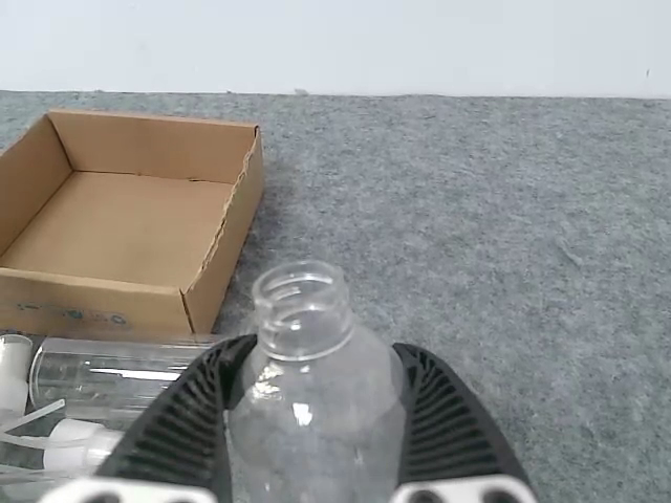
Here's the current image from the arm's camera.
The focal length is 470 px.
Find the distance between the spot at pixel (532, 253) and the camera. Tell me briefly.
Measured from the camera, the spot at pixel (532, 253) is 32 centimetres away.
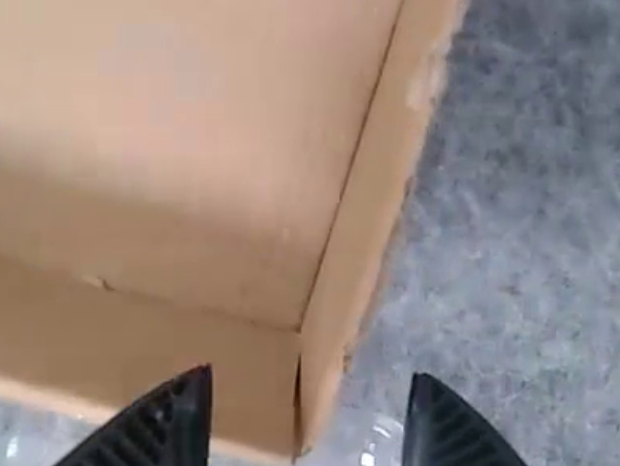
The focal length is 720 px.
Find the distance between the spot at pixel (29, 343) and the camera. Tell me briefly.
Measured from the camera, the spot at pixel (29, 343) is 15 centimetres away.
